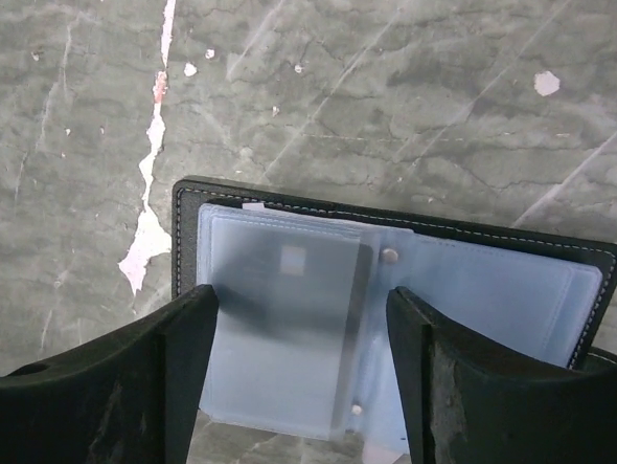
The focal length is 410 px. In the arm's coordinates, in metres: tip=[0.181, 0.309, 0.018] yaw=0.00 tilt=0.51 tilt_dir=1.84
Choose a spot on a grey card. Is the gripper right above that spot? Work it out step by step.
Grey card: at (290, 300)
Where the gripper would land: (308, 290)
Gap right in the image: about -0.007 m
Gap up in the image: about -0.004 m
Image right, in the arm's axes = (cos(yaw), sin(yaw)) = (cos(0.00), sin(0.00)) = (1.000, 0.000)
Image up, in the arm's axes = (-sin(yaw), cos(yaw)) = (0.000, 1.000)
Move = gap right * image right + gap up * image up = -0.007 * (1.000, 0.000) + (-0.004) * (0.000, 1.000) = (-0.007, -0.004) m
Target = tip + move = (0.181, 0.309) + (-0.007, -0.004) = (0.174, 0.305) m
Length of the move = sqrt((-0.007)^2 + (-0.004)^2) = 0.008 m
Lined up (within 0.02 m)? 0.008 < 0.02, so yes
